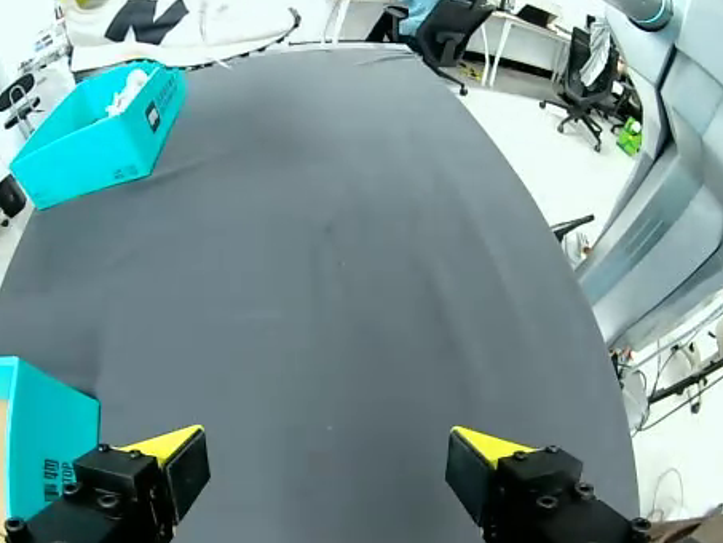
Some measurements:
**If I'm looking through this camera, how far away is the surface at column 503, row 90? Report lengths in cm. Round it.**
264cm

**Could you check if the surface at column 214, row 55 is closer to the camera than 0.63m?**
yes

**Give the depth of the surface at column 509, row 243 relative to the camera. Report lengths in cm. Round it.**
46cm

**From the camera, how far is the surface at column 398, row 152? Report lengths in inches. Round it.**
22in

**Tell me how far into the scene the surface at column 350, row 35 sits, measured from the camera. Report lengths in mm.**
2657mm

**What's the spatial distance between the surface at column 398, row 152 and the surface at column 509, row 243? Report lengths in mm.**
243mm

